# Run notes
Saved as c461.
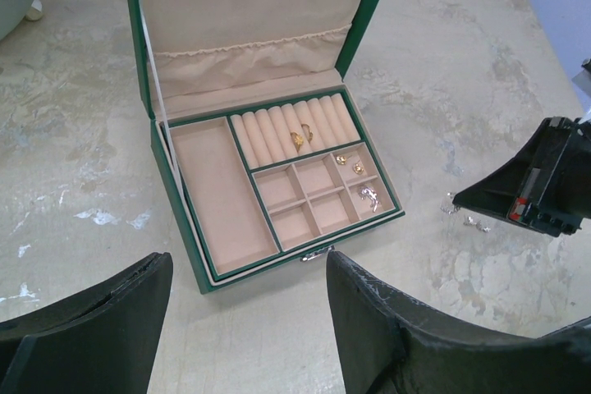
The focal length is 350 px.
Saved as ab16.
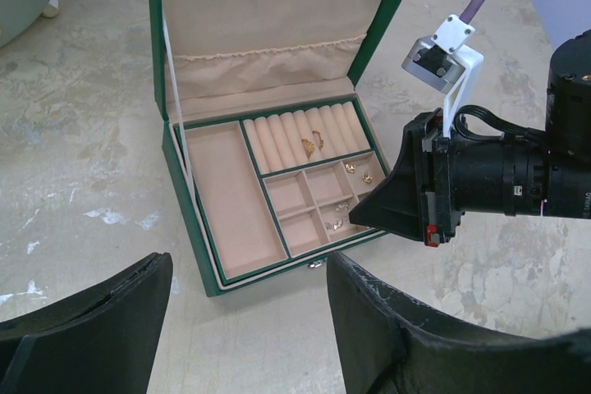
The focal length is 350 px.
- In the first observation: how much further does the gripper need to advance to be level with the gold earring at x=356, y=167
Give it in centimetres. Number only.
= 21.8
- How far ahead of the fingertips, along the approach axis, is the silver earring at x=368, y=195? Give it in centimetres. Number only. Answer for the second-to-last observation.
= 18.9
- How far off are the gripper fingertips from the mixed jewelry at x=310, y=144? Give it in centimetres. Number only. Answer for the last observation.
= 24.6
